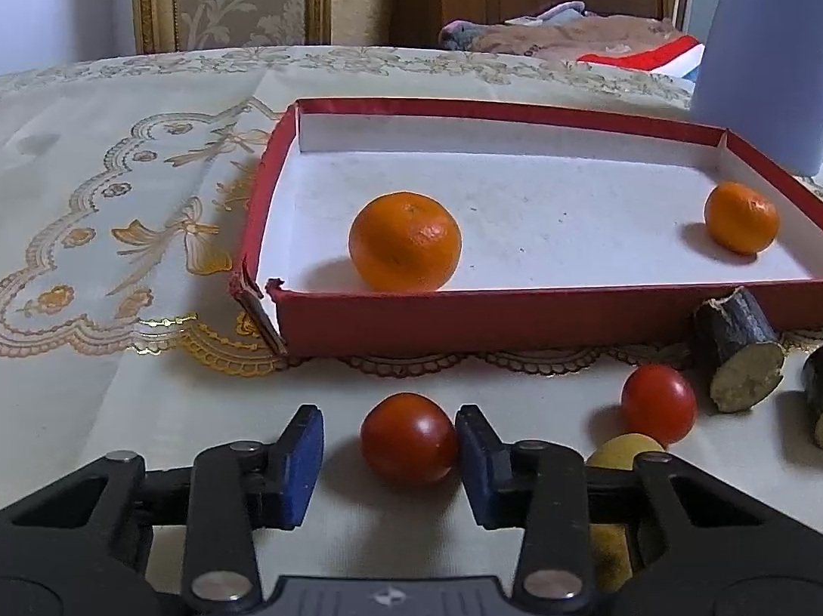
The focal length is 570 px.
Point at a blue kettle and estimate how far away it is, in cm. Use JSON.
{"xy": [778, 47], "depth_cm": 37.2}
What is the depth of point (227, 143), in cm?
33.7
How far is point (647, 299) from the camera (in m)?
0.188
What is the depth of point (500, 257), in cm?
25.7
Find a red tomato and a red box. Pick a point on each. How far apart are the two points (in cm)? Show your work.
Red tomato: pixel (409, 438), depth ~ 13.9 cm
Red box: pixel (545, 310), depth ~ 18.7 cm
Difference in the image plane ~ 5.6 cm
Depth difference = 18.7 - 13.9 = 4.8 cm
Distance = sqrt(difference in the image plane**2 + depth difference**2) = sqrt(5.6**2 + 4.8**2) = 7.4 cm
